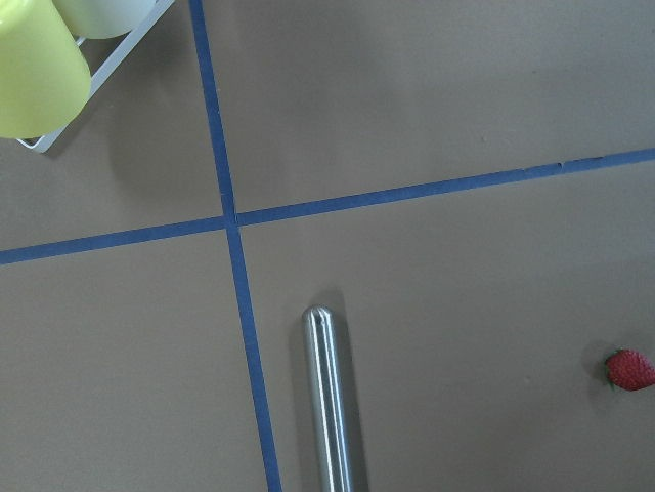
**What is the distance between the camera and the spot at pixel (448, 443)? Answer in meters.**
0.363 meters

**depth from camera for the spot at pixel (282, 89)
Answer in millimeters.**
367 millimeters

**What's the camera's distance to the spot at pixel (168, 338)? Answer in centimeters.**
35.1 centimeters

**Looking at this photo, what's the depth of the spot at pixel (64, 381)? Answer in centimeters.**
34.4 centimeters

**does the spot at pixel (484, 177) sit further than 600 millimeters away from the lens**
no

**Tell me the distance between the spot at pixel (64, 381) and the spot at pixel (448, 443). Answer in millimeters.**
288 millimeters

